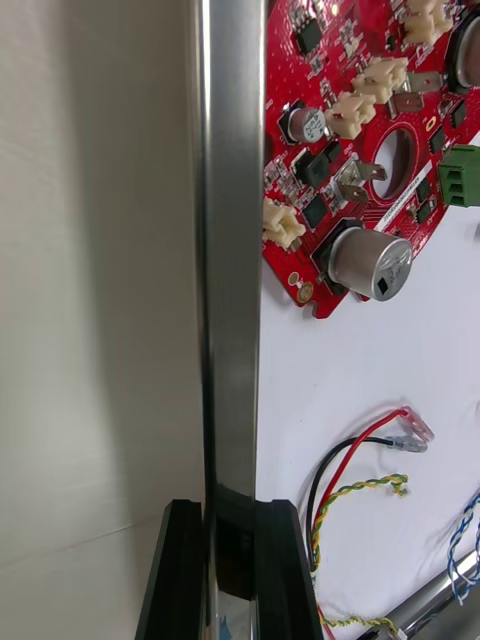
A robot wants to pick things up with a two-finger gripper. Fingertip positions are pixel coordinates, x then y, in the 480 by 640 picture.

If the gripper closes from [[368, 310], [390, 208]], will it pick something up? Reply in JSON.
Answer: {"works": true}

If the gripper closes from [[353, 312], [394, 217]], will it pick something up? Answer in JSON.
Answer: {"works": true}

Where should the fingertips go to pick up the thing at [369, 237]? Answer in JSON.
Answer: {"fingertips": [[341, 321], [385, 197]]}

